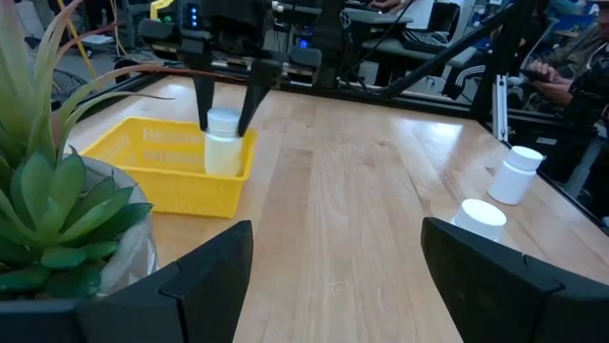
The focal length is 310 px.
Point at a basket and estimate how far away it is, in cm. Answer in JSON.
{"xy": [155, 148], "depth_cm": 36.1}
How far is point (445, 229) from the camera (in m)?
0.093
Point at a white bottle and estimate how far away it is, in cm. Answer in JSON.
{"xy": [515, 176], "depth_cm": 39.0}
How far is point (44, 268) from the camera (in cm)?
9.8
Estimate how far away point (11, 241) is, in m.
0.100
